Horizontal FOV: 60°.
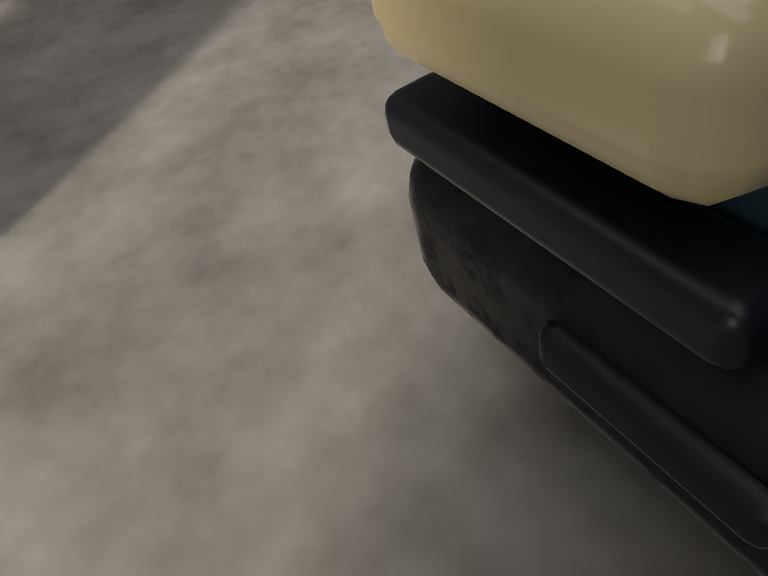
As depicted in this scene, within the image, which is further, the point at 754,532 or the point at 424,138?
the point at 424,138

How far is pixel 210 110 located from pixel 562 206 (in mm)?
1331

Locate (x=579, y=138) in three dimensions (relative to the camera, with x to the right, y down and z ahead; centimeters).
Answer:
(11.6, -8.9, 39.9)

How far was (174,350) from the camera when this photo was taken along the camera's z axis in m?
1.084

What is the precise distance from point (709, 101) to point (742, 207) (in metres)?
0.152

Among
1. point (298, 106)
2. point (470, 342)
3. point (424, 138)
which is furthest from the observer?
point (298, 106)

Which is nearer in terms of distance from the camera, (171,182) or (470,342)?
(470,342)

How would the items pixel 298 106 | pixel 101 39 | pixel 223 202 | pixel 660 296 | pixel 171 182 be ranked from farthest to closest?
pixel 101 39, pixel 298 106, pixel 171 182, pixel 223 202, pixel 660 296

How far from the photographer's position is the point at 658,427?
50.2 cm

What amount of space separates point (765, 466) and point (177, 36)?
198.5cm

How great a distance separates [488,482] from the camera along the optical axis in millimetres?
815

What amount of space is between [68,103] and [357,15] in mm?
825

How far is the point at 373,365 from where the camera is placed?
978mm

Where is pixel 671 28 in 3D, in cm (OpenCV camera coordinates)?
(13.2, -11.9, 30.8)

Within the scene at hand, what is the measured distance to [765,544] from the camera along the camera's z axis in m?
0.460

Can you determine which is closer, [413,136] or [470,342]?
[413,136]

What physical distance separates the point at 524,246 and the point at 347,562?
0.435 metres

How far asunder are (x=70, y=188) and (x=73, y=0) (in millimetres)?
1316

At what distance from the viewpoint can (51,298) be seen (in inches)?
49.01

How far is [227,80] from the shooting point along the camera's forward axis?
1728mm

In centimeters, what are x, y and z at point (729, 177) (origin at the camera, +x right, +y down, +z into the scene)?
(17.5, -5.6, 34.0)

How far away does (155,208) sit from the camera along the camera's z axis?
1.383 meters

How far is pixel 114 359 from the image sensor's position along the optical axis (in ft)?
3.601
